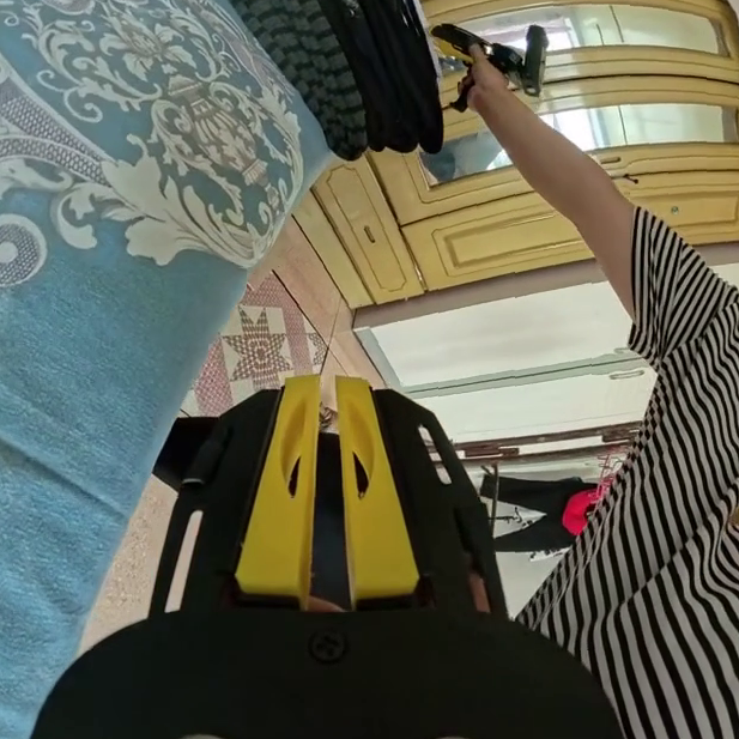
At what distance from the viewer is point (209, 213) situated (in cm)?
19.1

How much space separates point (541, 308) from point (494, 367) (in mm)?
472

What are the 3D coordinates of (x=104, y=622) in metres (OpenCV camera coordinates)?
(-0.535, 0.520, 0.426)

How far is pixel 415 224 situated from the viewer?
4.409ft

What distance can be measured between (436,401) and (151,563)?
1.819 metres

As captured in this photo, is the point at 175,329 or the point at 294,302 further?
the point at 294,302

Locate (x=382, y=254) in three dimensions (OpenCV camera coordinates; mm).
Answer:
(66, -519, 1486)

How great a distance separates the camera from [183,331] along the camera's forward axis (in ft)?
0.554

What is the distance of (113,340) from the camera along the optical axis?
126 mm

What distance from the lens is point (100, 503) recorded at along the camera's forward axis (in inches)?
4.25

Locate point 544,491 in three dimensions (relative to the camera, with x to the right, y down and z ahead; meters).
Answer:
(1.561, 1.033, 2.647)

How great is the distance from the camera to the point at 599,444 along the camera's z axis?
113.7 cm

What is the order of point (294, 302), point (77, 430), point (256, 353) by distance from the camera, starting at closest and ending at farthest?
point (77, 430) < point (256, 353) < point (294, 302)

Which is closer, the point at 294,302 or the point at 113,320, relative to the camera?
the point at 113,320

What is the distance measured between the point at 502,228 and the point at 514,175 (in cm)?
23.9

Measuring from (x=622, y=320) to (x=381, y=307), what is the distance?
1.234m

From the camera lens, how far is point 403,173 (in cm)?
117.4

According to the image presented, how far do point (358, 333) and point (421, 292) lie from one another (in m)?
0.386

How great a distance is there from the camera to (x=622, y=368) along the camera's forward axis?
1.645 m

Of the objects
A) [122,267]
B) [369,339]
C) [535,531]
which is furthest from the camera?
[535,531]

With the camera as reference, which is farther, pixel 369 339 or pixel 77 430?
pixel 369 339

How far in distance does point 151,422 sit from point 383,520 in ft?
0.441

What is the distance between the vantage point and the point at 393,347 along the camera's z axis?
183.5 cm
